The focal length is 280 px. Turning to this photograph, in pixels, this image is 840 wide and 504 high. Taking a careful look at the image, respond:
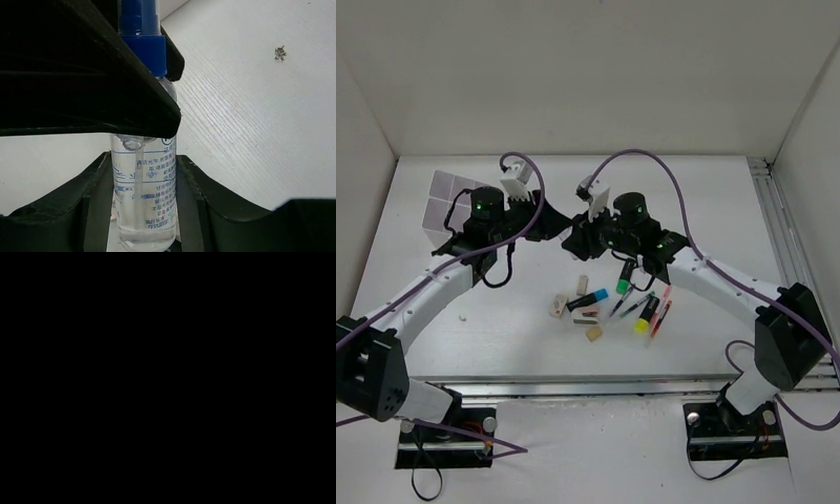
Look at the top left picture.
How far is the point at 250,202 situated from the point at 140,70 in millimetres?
53

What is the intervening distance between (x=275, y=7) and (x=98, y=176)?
0.374 metres

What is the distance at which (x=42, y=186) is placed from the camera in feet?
1.170

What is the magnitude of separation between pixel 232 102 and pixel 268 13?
0.452ft

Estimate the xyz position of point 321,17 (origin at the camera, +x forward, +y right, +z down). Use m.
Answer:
(0.372, 0.196, -0.139)

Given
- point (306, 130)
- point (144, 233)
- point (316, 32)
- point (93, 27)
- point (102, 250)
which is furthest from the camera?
point (316, 32)

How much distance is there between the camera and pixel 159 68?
4.48 inches

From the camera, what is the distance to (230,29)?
15.26 inches

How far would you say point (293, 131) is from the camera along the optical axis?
0.333 meters

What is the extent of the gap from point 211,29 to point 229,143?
162 mm

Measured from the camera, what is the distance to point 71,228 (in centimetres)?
6.6

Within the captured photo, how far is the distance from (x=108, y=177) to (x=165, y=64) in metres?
0.054

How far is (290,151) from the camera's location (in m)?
0.327

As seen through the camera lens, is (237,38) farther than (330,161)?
Yes

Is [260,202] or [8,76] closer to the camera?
[8,76]

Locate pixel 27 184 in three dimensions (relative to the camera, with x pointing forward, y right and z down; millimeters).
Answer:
(360, -186, 78)

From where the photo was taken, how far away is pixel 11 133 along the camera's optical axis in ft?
0.318

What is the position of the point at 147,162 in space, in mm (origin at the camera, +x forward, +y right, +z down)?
(125, -9, 16)

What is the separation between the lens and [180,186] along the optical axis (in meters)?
0.121

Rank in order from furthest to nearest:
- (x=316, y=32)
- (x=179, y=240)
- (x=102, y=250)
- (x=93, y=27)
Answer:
(x=316, y=32) > (x=179, y=240) > (x=102, y=250) > (x=93, y=27)

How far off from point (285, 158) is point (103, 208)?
0.866ft

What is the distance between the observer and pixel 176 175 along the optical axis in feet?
0.443

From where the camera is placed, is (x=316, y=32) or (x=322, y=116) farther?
(x=316, y=32)
